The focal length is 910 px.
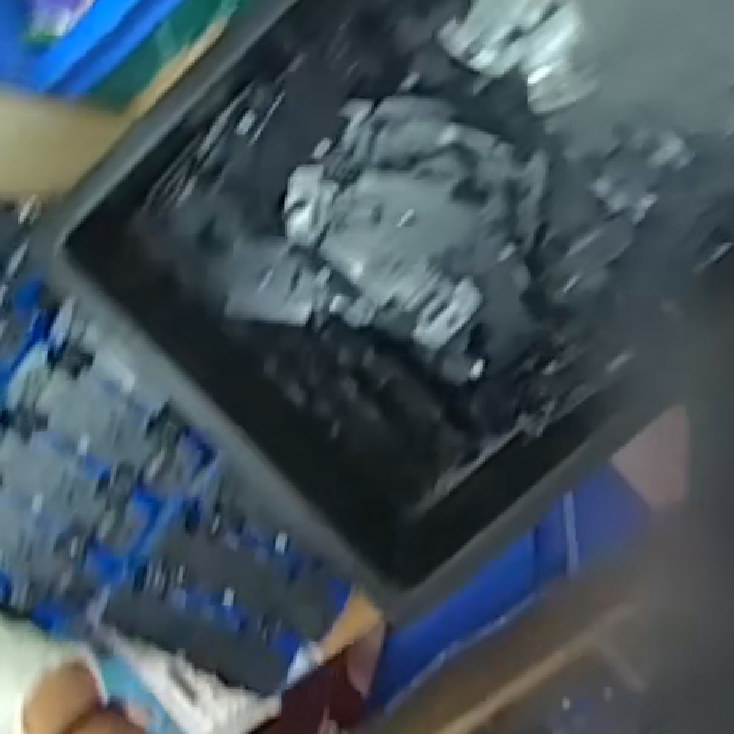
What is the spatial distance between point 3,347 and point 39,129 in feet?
0.508

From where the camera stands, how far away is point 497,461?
24.84 inches

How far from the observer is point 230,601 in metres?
0.636

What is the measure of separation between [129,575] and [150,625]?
1.39 inches

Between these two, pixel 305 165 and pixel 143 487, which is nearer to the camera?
pixel 305 165

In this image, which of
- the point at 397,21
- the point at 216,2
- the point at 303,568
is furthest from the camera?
the point at 303,568

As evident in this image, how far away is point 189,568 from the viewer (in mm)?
626

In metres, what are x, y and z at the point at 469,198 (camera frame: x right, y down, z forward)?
(0.058, -0.096, 0.507)

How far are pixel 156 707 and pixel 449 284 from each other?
1.295ft

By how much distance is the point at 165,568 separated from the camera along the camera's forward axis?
632 millimetres

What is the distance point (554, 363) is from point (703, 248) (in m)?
0.113

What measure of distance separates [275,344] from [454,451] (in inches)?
5.27

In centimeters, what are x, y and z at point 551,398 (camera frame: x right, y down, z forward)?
(11.4, 1.8, 55.7)

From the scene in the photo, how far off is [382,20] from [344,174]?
3.65 inches

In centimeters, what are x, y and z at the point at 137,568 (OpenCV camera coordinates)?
(-15.3, 13.2, 65.0)

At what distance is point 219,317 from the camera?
1.941 feet

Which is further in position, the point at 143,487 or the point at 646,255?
the point at 143,487

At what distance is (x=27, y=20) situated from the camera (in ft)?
1.842

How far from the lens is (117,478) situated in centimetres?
62.6

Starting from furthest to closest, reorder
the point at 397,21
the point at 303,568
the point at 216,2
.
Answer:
the point at 303,568 > the point at 216,2 > the point at 397,21

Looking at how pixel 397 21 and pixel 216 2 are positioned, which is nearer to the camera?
pixel 397 21

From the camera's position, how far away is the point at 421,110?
51.7 centimetres

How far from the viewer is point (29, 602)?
26.31 inches
